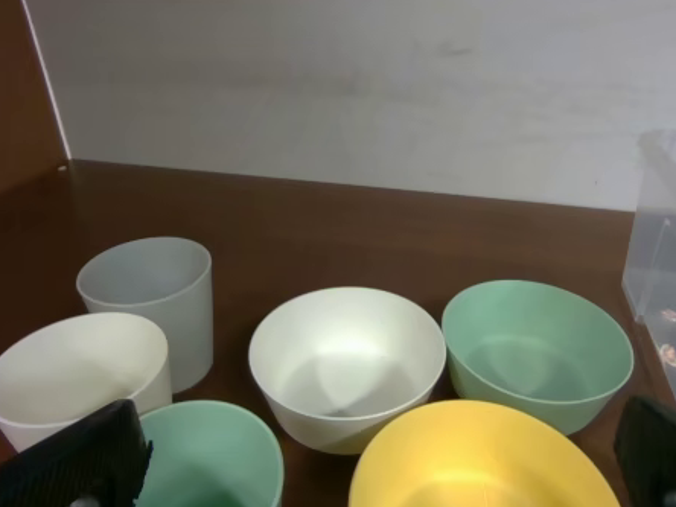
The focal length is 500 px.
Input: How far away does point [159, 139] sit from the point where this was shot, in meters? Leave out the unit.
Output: 0.682
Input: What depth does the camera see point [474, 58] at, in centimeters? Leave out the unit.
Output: 53.2
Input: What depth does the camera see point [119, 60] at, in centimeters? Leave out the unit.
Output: 64.0
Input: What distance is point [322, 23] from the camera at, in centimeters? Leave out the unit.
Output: 55.7
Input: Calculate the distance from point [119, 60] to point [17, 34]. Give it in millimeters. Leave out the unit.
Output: 120
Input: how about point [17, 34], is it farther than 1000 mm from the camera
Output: nope
